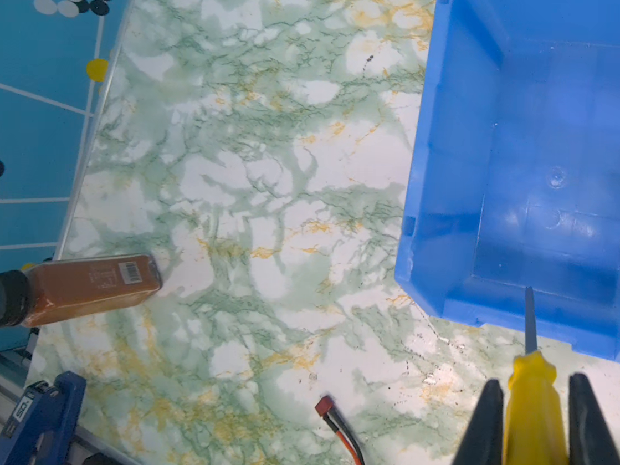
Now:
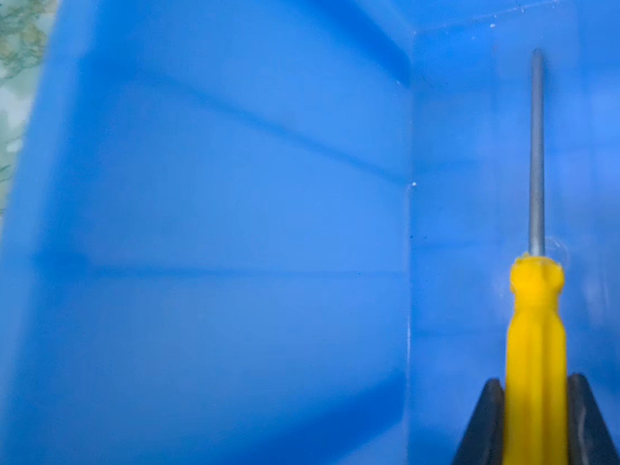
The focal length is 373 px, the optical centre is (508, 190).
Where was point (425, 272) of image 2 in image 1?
[496, 170]
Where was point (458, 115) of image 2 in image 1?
[523, 94]
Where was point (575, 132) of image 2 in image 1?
[580, 115]
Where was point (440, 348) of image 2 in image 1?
[499, 206]
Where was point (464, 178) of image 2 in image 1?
[522, 127]
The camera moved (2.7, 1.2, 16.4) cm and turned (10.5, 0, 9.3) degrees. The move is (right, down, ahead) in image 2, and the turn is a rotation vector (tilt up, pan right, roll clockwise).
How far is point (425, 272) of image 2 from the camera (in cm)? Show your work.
Match in image 1: (496, 170)
Lens distortion: small
Corrected for the turn = (496, 170) rotated by (-10.5, 0, -9.3) degrees = (498, 241)
Parallax in x = 498 - 425 = 73 px
Pixels from centre = 498 - 508 = -10 px
Depth = (focal length × move right - pixels from centre × move ahead) / parallax = (373 × 2.7 - (-10) × 16.4) / 73 = (1007.1 - (-164)) / 73 = 1171.1 / 73 = 16.0 cm
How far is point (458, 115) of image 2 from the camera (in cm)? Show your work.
Match in image 1: (523, 94)
Lens distortion: small
Corrected for the turn = (523, 94) rotated by (-10.5, 0, -9.3) degrees = (513, 163)
Parallax in x = 513 - 458 = 55 px
Pixels from centre = 513 - 508 = 5 px
Depth = (focal length × move right - pixels from centre × move ahead) / parallax = (373 × 2.7 - 5 × 16.4) / 55 = (1007.1 - 82) / 55 = 925.1 / 55 = 16.8 cm
